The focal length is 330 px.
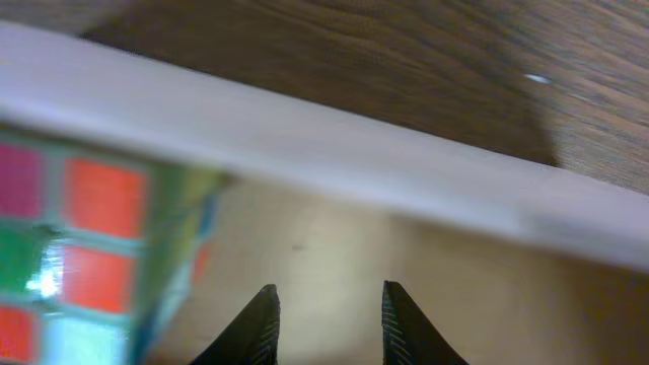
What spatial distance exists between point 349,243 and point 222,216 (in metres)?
0.051

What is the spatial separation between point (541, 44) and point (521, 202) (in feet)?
0.191

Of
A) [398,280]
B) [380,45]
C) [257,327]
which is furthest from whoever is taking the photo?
[398,280]

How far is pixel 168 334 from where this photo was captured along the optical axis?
0.144 m

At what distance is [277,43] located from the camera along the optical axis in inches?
4.48

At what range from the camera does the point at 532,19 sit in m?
0.112

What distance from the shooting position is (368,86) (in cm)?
11.8

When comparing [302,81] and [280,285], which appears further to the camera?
[280,285]

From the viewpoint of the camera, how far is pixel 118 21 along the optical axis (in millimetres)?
112

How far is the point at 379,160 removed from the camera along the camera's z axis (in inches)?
4.89

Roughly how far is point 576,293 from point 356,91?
5.04 inches

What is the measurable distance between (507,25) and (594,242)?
95mm

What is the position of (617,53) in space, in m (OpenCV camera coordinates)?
(0.104, -0.045, 0.115)

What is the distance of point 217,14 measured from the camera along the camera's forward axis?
0.111 m

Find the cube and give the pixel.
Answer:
[87, 243]

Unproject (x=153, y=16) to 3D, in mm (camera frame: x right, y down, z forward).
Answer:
(-57, -56, 111)

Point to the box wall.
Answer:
(335, 161)

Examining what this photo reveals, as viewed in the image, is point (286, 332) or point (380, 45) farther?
point (286, 332)

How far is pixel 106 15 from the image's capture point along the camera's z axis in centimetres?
11.1
